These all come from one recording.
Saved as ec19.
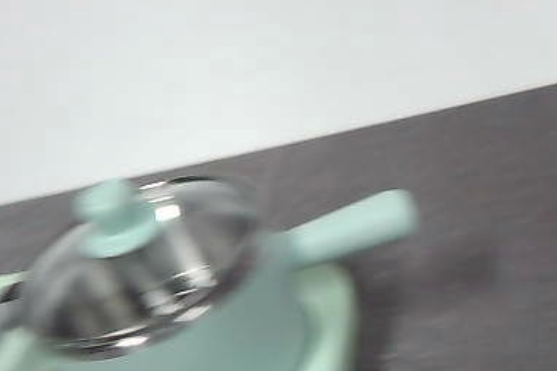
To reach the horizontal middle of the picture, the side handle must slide left.
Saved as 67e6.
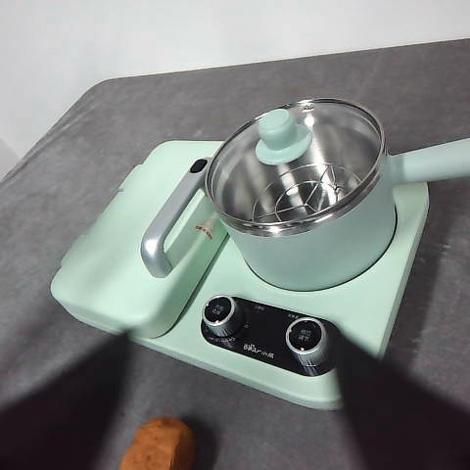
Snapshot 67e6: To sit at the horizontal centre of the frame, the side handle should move right.
